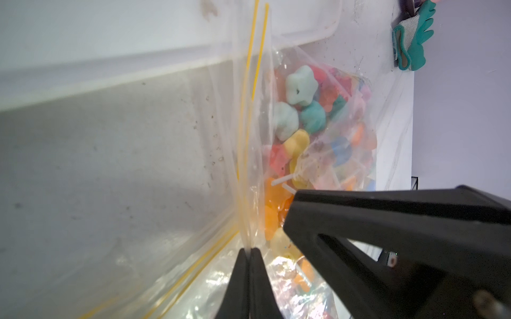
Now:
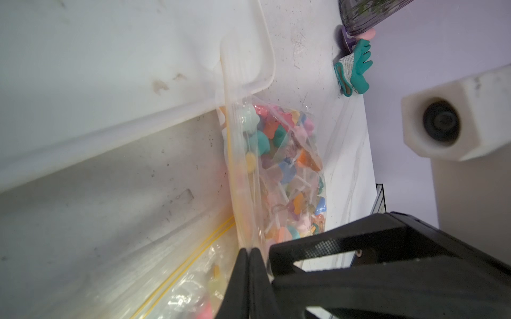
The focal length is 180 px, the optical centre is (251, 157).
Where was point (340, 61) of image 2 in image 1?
[401, 23]
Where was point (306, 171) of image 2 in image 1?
[360, 150]
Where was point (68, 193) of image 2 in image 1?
[96, 132]
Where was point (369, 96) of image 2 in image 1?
[420, 73]
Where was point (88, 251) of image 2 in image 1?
[119, 209]
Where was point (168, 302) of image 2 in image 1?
[205, 278]
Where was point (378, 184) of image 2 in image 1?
[413, 177]
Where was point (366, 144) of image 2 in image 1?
[409, 130]
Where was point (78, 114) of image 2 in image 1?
[109, 25]
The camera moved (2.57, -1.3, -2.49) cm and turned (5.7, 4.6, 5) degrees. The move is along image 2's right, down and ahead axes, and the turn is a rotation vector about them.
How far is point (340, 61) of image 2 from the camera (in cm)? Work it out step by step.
In image 1: (401, 23)
Lens distortion: small, but non-square pixels can throw off triangulation
Depth ≈ 34.8 cm
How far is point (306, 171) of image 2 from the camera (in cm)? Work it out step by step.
In image 1: (360, 150)
Lens distortion: small
With the camera's turn undone = (360, 150) rotated by (-5.7, -4.6, -5) degrees = (341, 159)
Disparity in x = 341 - 306 = 35 px
Pixels from centre = 341 - 251 = 90 px
Depth = (focal length × move right - pixels from centre × move ahead) / disparity = (180 × 2.57 - 90 × (-2.49)) / 35 = (462.6 - (-224.1)) / 35 = 686.7 / 35 = 19.6 cm
